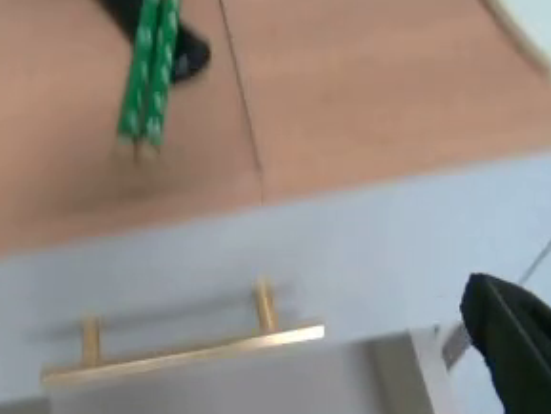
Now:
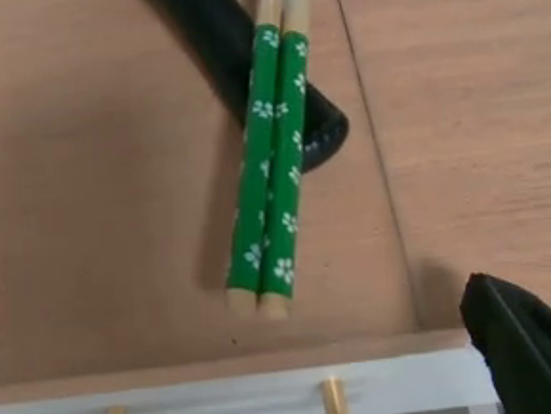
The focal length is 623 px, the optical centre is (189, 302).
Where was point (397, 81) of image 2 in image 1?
[255, 21]
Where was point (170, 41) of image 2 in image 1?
[97, 7]
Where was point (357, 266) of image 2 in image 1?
[222, 141]
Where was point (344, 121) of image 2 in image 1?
[213, 47]
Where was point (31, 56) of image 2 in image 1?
out of view
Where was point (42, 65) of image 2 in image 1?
[7, 31]
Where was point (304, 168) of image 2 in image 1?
[186, 81]
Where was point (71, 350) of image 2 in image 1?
[27, 210]
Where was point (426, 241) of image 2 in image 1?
[270, 122]
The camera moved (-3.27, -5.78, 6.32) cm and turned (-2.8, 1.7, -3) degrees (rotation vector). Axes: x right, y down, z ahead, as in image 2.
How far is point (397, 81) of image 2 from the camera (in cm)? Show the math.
Match in image 1: (255, 21)
Lens distortion: small
Without the rotation = (255, 21) rotated by (2.8, -1.7, 3) degrees = (253, -12)
Parallax in x = 253 - 397 = -144 px
Pixels from centre = 253 - 189 = 64 px
Depth = (focal length · move right - pixels from centre · move ahead) / parallax = (623 · (-3.27) - 64 · 6.32) / (-144) = (-2037.21 - 404.48) / (-144) = -2441.69 / (-144) = 17.0 cm
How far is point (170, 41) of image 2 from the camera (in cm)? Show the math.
Match in image 1: (97, 7)
Lens distortion: small
Without the rotation = (97, 7) rotated by (2.8, -1.7, 3) degrees = (92, -38)
Parallax in y = -38 - 41 = -79 px
Pixels from centre = -38 - 302 = -340 px
Depth = (focal length · move down - pixels from centre · move ahead) / parallax = (623 · (-5.78) - (-340) · 6.32) / (-79) = (-3600.94 - (-2148.8)) / (-79) = -1452.14 / (-79) = 18.4 cm
